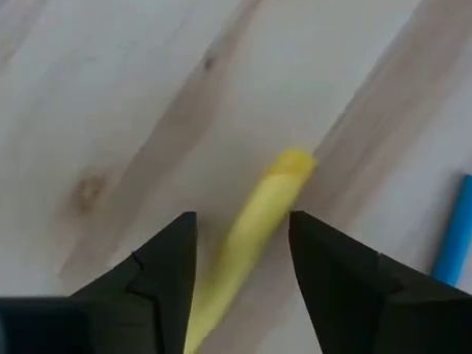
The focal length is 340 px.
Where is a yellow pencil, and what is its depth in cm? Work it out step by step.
Position in the image: (256, 229)
Edge pixels: (224, 238), (257, 259)
Size in the image = sqrt((257 - 224)^2 + (259 - 238)^2) = 39 px
True size: about 1.3 cm
Distance from the camera = focal length * true size / size in the image = 340 * 1.3 / 39 = 11.3 cm
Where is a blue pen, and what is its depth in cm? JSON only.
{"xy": [461, 227], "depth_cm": 12.3}
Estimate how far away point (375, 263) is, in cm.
7.0
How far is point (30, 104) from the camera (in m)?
0.110
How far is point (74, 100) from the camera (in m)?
0.112
